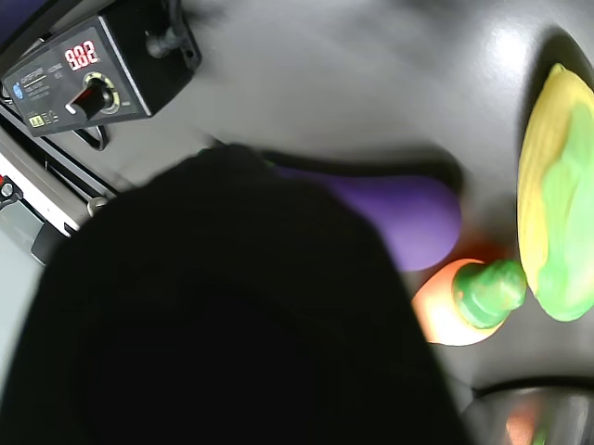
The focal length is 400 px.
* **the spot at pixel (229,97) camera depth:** 0.196 m
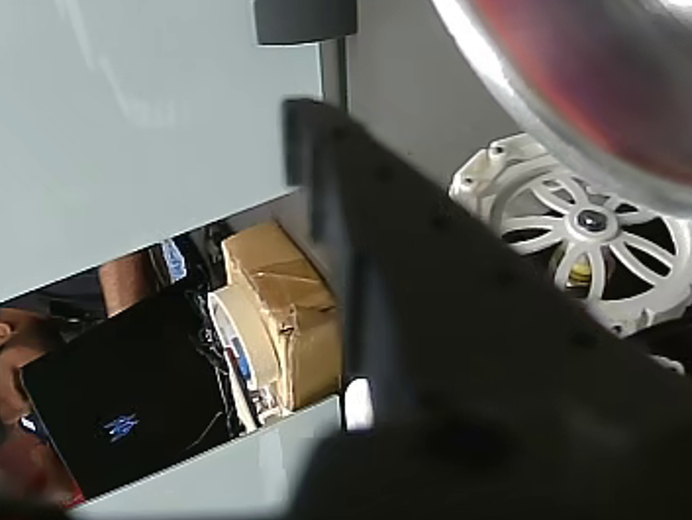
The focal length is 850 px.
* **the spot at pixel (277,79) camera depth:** 0.574 m
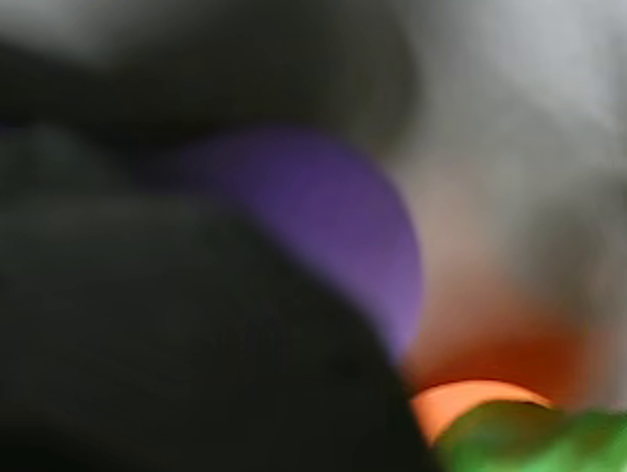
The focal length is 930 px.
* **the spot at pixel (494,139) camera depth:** 0.115 m
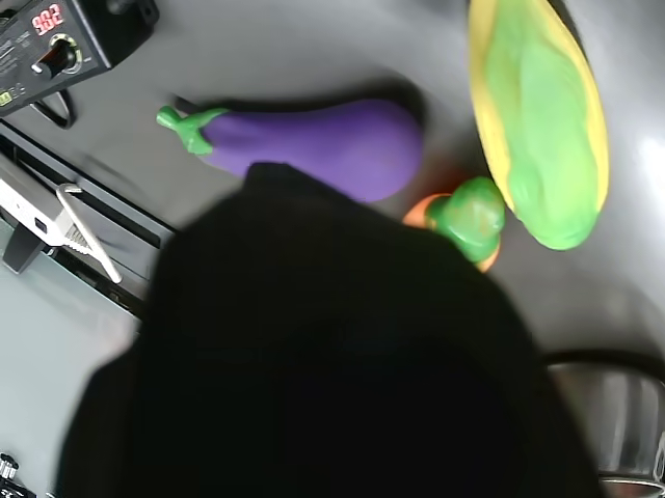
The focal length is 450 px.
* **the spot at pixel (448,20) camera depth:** 0.152 m
